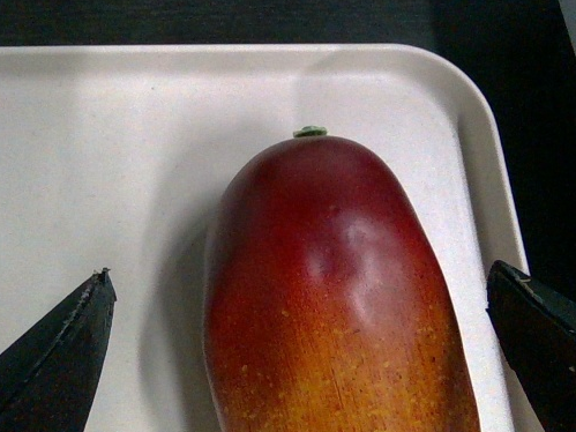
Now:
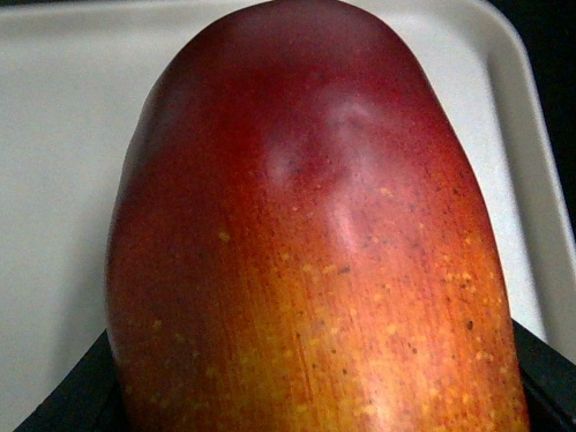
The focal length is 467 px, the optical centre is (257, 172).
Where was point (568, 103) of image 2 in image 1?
[534, 165]
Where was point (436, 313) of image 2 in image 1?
moved
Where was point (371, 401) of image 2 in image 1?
moved
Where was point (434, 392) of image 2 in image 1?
moved
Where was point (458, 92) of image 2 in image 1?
[431, 153]
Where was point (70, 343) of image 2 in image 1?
hidden
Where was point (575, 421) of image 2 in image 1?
on the gripper
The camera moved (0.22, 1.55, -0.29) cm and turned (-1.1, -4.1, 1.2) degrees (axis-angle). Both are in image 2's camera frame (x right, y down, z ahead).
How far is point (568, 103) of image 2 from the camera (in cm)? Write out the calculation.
Same point in image 1: (534, 165)
Lens distortion: small
Without the rotation = (534, 165) rotated by (1.1, 4.1, -1.2) degrees = (581, 149)
Disparity in y = 149 - 103 = 46 px
Pixels from centre = 149 - 172 = -23 px
Depth = (focal length * move down - pixels from centre * move ahead) / disparity = (467 * 1.55 - (-23) * (-0.29)) / 46 = (723.85 - 6.67) / 46 = 717.18 / 46 = 15.6 cm
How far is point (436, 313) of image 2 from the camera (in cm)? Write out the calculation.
Same point in image 1: it moved, so can't triangulate
Depth by eye ≈ 5.8 cm
